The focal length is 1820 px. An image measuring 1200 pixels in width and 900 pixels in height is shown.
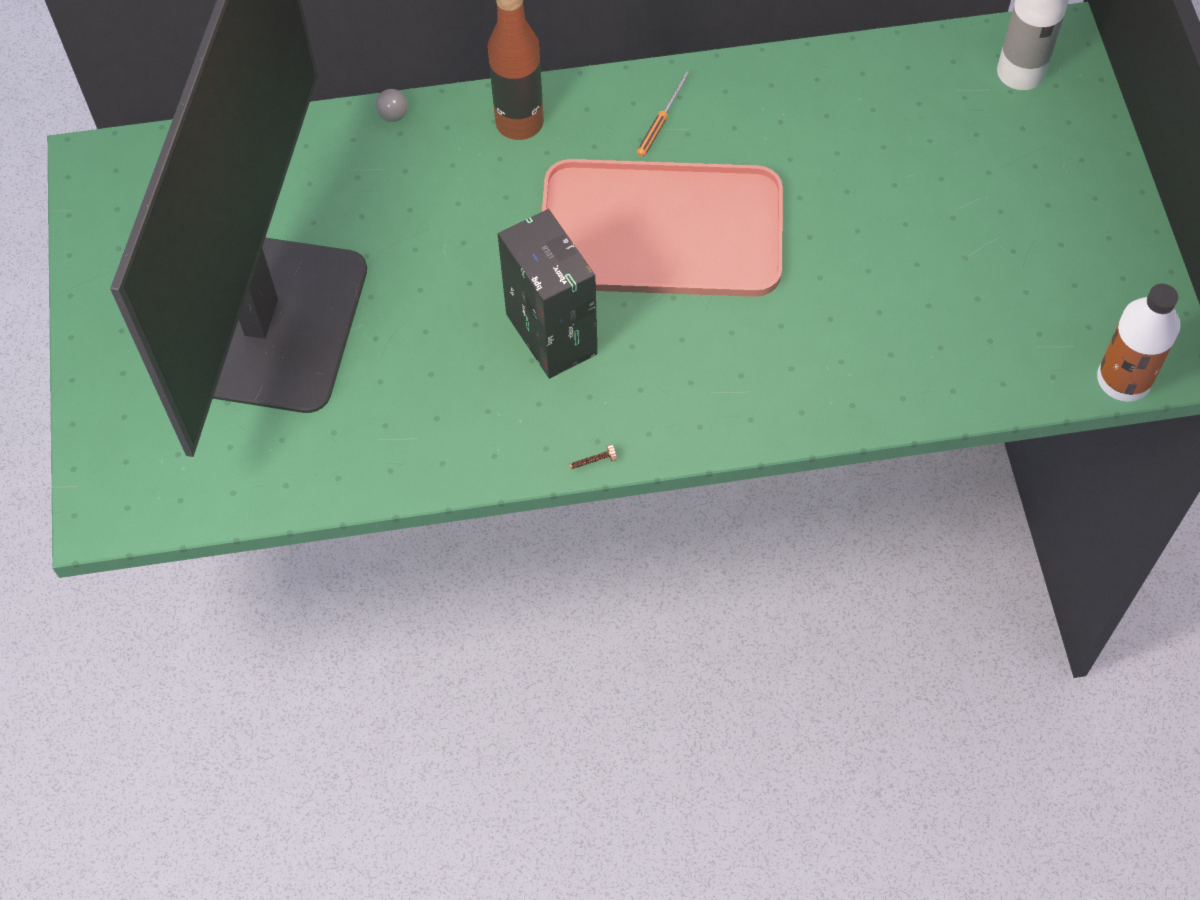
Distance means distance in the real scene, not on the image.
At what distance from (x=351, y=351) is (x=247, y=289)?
0.171 m

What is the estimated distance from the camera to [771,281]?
83.24 inches

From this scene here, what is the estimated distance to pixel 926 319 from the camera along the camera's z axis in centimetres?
209.0

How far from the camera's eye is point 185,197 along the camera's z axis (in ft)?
5.620

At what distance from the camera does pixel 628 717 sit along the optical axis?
275.3 centimetres

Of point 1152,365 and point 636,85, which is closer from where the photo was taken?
point 1152,365

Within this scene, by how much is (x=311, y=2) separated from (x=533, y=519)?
895 millimetres

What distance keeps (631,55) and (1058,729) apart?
1.190 m

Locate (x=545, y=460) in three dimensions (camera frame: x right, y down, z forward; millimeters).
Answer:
(-60, 12, 2010)

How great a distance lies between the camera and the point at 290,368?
6.754 ft

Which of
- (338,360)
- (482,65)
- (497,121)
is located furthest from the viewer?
(482,65)

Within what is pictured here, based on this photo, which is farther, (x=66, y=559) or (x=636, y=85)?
(x=636, y=85)

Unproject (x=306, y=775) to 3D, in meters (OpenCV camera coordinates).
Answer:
(-0.439, 0.487, 2.716)

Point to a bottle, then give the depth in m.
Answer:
[1140,345], 1.937 m

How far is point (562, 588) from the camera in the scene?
2855mm

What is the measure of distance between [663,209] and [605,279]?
12.1cm

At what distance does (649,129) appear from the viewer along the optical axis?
2.211 meters

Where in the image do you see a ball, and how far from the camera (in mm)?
(391,105), 2203 mm

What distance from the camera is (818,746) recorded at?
107.38 inches
